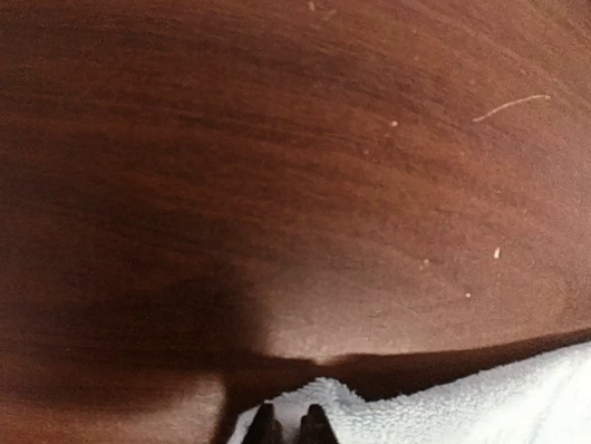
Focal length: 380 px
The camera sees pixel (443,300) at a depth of 13 cm.
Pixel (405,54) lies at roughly 11 cm from the camera.
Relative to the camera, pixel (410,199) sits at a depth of 12 cm.
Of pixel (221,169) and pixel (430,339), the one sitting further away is pixel (430,339).
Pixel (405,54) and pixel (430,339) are 10 cm apart.
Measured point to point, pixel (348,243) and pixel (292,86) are 5 cm apart.
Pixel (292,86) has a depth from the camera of 10 cm.
